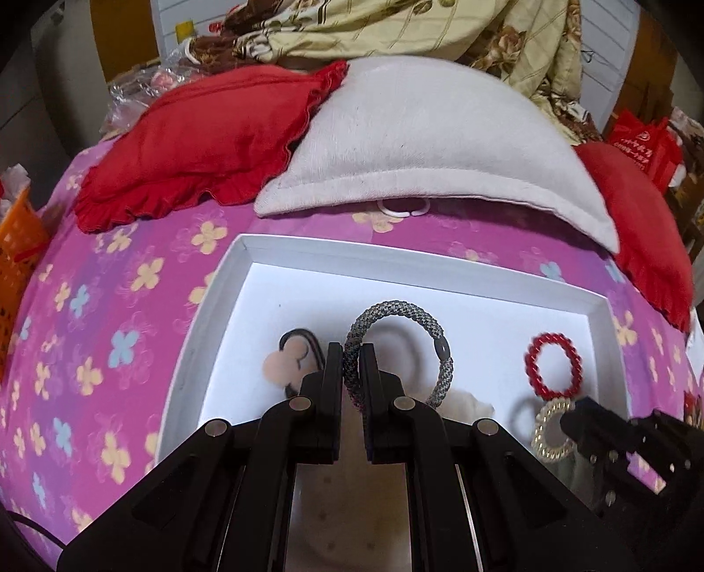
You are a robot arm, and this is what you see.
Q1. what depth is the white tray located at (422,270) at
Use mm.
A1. The white tray located at (422,270) sits about 195mm away.

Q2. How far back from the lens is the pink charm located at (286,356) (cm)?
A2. About 16.9cm.

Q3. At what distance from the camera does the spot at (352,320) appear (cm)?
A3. Looks like 19.2cm.

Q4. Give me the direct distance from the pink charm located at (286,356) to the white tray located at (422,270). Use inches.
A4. 4.5in or so.

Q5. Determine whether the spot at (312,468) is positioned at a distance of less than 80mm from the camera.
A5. No

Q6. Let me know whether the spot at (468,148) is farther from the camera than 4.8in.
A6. Yes

